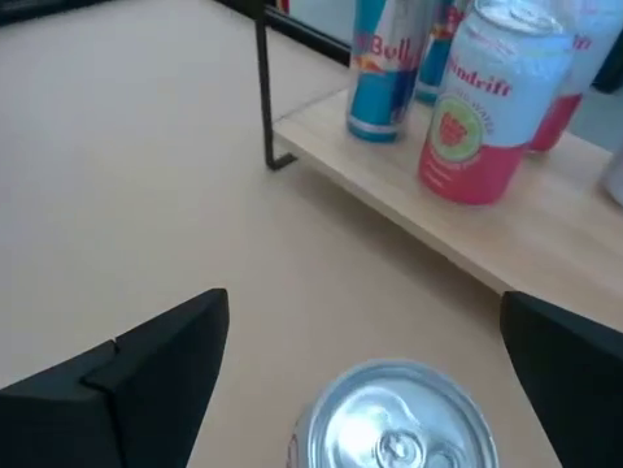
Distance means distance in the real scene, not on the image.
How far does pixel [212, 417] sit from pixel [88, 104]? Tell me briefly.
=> Straight-line distance, pixel [88, 104] to pixel [212, 417]: 370 mm.
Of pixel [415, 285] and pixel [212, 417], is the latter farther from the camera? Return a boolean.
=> false
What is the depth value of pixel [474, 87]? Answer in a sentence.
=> Pixel [474, 87] lies at roughly 235 mm from the camera.
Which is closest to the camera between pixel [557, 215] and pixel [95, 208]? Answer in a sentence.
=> Measured from the camera, the closer of pixel [557, 215] and pixel [95, 208] is pixel [557, 215].
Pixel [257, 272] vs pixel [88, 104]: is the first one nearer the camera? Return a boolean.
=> true
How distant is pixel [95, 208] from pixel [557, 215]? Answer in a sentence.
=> The segment joining pixel [557, 215] and pixel [95, 208] has a length of 348 mm.
